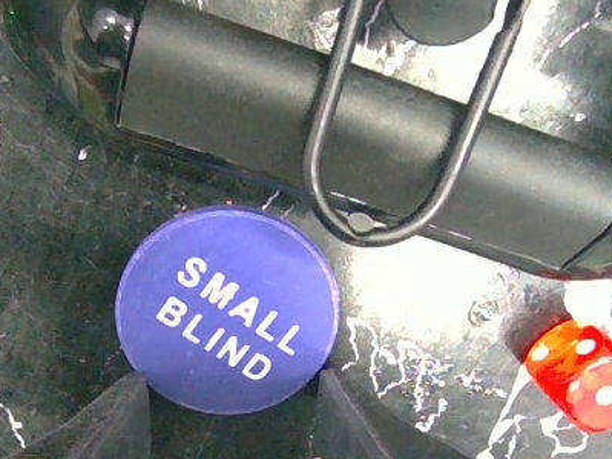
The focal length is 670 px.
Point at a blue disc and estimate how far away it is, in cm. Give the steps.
Pixel: (229, 292)
Opposite edges: (115, 310), (338, 310)
Span in pixels = 338 − 115 = 223 px
Actual span ≈ 4.4 cm
Depth = focal length × actual span ÷ span in pixels = 670 × 4.4 ÷ 223 = 13.2 cm
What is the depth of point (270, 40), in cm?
10.7
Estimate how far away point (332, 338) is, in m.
0.13
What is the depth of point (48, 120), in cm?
13.0
